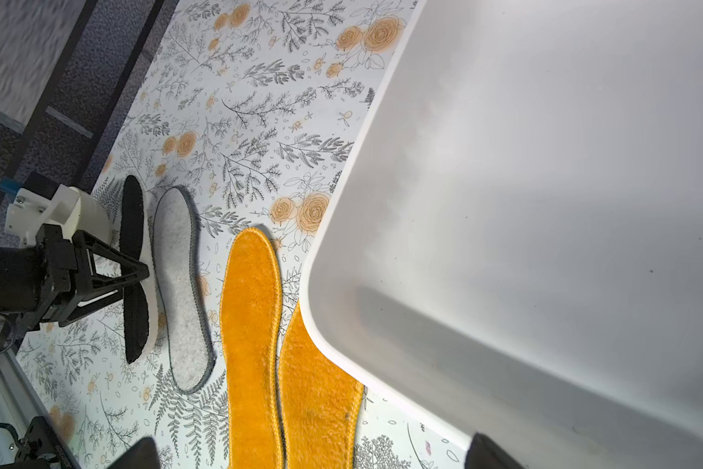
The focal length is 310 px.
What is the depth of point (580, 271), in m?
0.202
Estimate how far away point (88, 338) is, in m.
0.449
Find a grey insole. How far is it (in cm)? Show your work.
Position in the image: (181, 285)
Opposite edges: (169, 187), (194, 392)
Apparent span = sqrt((194 - 169)^2 + (392 - 187)^2) = 207 px
Physical span ≈ 26.0 cm
Depth = focal length * physical span / apparent span = 310 * 26.0 / 207 = 38.9 cm
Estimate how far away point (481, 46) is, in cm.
26.8
